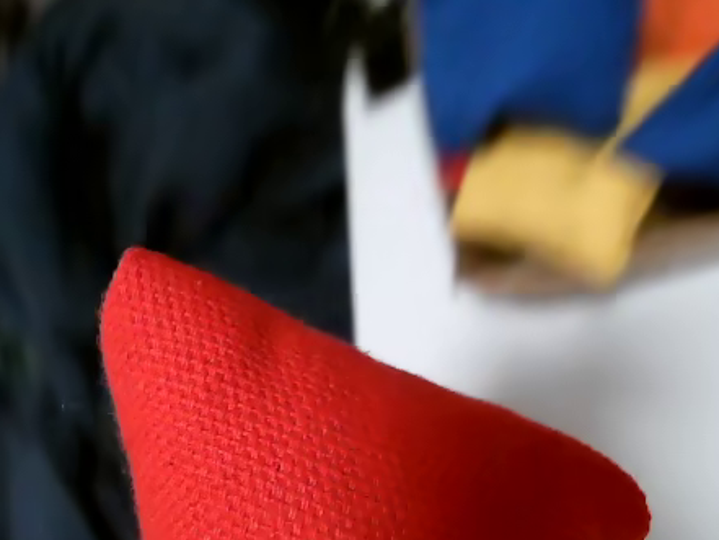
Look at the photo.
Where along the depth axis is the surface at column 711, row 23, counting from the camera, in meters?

0.172 m

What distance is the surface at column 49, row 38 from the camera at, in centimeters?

55.0 cm

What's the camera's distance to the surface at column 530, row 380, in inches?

9.9 in

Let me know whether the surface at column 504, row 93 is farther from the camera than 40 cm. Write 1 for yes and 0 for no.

0

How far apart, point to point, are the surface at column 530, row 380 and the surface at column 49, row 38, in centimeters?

55.4 cm

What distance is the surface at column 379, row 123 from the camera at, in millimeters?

315 mm

